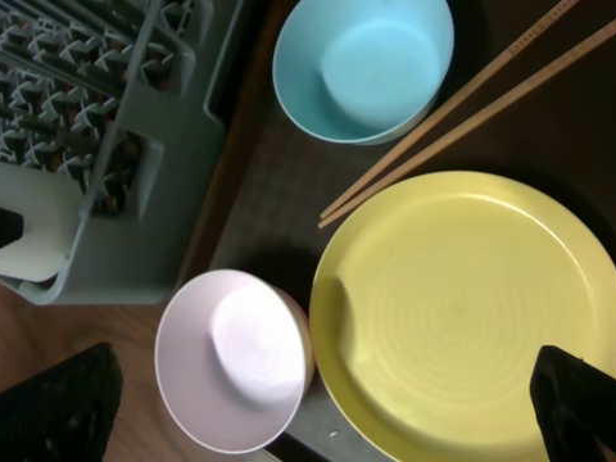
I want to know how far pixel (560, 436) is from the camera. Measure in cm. Approximately 8.3 centimeters
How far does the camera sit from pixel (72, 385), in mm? Approximately 80 millimeters
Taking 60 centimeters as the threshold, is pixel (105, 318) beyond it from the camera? No
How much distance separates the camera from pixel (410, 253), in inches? Approximately 11.0 inches
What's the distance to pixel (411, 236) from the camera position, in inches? Approximately 11.0 inches
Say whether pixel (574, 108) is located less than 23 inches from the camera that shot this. Yes
